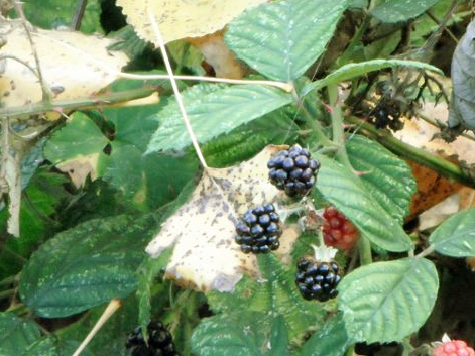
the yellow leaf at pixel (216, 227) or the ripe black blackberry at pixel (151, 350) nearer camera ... yellow leaf
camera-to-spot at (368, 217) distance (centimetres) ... 51.2
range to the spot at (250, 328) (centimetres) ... 55.0
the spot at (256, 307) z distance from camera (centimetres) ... 55.2
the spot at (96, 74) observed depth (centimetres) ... 57.7
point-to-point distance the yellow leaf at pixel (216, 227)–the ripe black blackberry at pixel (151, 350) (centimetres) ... 9.8
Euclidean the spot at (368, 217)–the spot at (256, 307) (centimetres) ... 6.2
